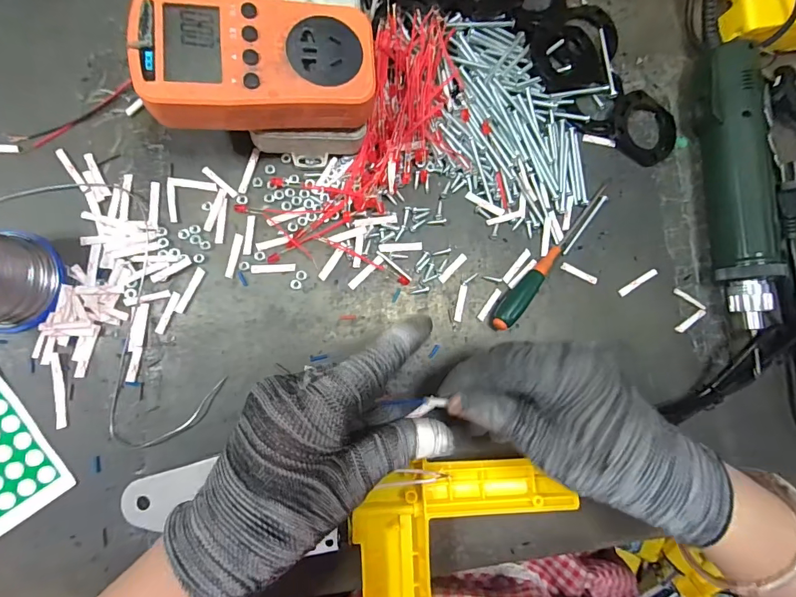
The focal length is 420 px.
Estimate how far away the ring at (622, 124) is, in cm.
33.7
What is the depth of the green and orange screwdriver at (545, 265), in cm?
31.5
